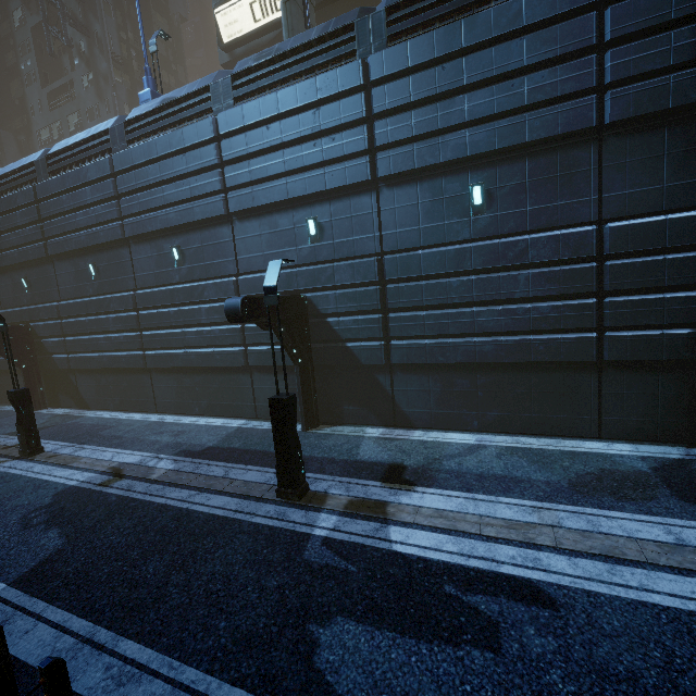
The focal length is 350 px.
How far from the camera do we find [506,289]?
10086 mm

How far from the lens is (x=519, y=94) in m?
9.25

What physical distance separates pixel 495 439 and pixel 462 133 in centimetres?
901

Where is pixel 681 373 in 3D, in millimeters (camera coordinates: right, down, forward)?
(8620, 661, 9000)

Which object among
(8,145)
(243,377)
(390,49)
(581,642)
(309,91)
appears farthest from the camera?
(8,145)

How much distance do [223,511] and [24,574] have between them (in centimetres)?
358

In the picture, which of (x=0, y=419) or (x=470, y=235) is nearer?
(x=470, y=235)

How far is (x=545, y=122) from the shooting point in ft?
29.9

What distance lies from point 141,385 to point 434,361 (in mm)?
14316

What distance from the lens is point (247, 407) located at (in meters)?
14.8

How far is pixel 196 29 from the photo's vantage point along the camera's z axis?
65750mm

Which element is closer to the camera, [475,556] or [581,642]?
[581,642]

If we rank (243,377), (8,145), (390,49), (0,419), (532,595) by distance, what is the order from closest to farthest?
1. (532,595)
2. (390,49)
3. (243,377)
4. (0,419)
5. (8,145)

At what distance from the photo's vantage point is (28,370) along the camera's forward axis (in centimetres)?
1975

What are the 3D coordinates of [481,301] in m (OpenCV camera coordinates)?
(3.99, -1.39, 10.43)

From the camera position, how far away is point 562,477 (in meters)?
8.16

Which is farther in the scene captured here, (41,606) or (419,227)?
(419,227)

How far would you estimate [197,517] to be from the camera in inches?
312

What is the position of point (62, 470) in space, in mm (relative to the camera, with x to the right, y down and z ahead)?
(-9248, 3963, 11273)

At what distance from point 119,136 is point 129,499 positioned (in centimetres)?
1559

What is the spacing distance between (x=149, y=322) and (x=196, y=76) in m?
74.0

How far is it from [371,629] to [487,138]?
37.6 ft

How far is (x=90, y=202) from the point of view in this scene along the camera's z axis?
1630 cm
